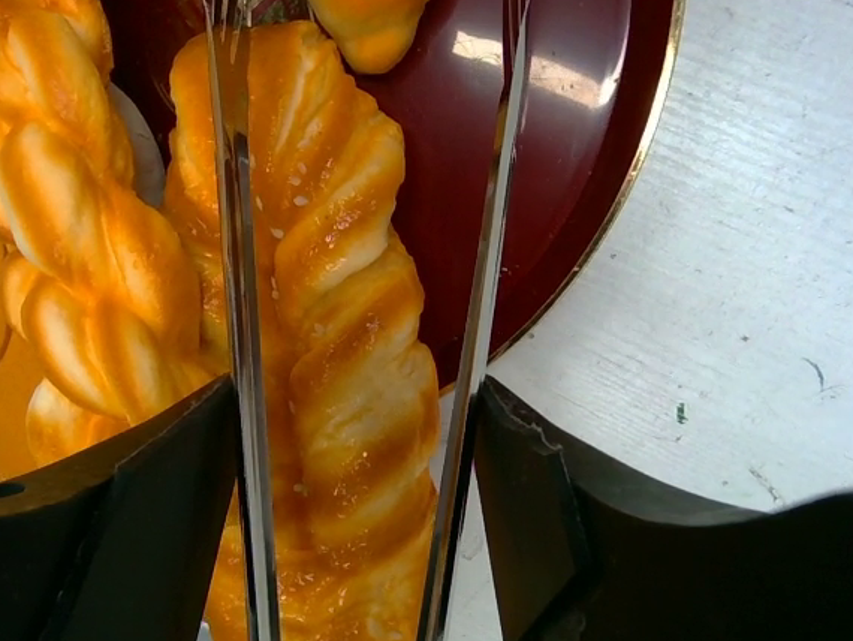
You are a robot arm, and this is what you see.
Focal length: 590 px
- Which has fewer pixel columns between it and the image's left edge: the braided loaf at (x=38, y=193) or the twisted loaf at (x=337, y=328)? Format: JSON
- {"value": "the braided loaf"}
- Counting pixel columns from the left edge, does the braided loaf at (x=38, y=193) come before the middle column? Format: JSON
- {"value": "yes"}
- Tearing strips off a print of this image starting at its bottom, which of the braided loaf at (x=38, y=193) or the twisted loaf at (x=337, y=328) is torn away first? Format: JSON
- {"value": "the twisted loaf"}
